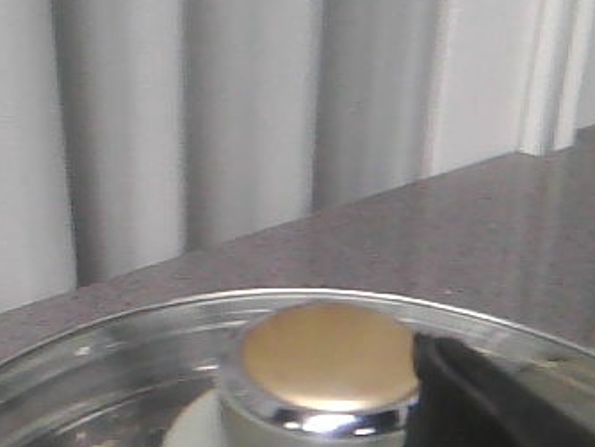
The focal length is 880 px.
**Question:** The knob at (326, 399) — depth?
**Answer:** About 0.170 m from the camera.

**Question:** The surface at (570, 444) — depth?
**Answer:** About 0.089 m from the camera.

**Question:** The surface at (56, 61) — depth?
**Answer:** About 0.557 m from the camera.

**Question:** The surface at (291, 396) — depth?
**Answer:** About 0.171 m from the camera.

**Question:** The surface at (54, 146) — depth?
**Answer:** About 0.571 m from the camera.

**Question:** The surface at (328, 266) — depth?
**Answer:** About 0.650 m from the camera.

